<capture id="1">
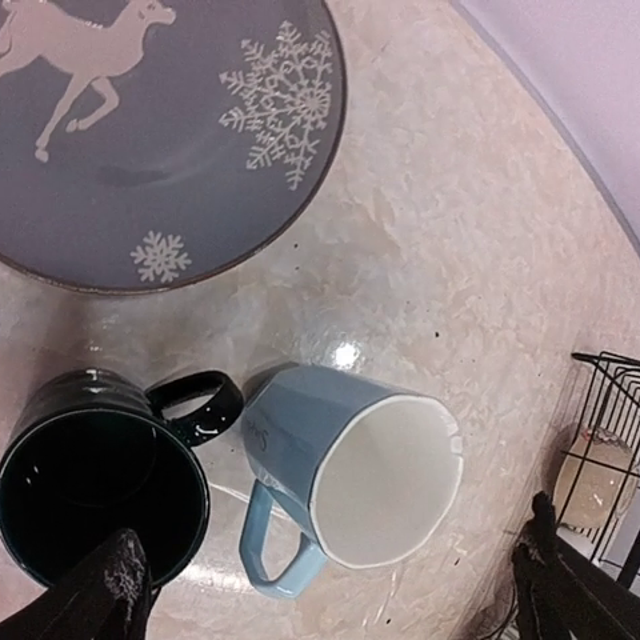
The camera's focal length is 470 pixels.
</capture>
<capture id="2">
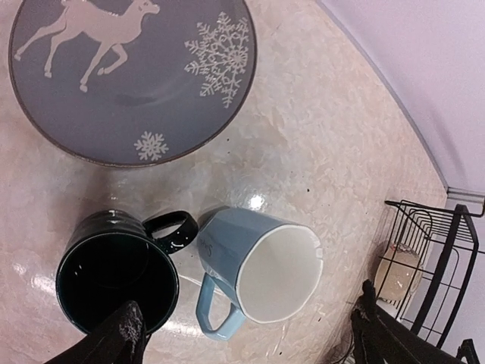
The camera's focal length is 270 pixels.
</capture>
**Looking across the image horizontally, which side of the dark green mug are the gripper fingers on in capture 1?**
right

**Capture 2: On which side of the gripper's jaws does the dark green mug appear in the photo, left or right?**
left

